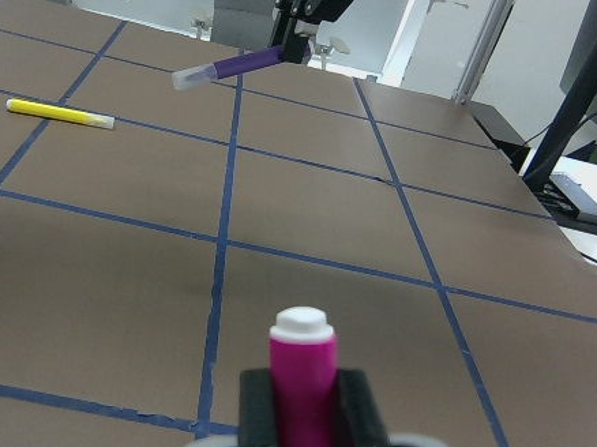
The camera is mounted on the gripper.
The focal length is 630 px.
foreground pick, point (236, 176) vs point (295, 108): Point (236, 176)
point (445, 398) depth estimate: 0.55 metres
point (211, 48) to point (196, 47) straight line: 0.03 metres
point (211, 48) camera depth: 1.22 metres
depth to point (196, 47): 1.20 metres
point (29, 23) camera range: 1.05 metres
